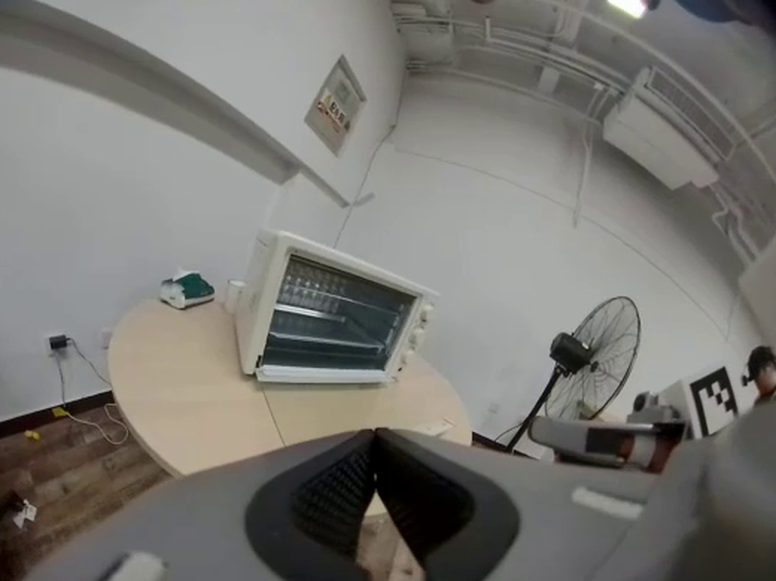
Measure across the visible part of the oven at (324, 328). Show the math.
Actual size ≈ 25.9 cm
Edges: (304, 383), (352, 256)
Apparent size = √((352 − 304)² + (383 − 256)²) = 136 px
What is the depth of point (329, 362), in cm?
50.0
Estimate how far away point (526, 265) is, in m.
1.490
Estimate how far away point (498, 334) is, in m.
1.603
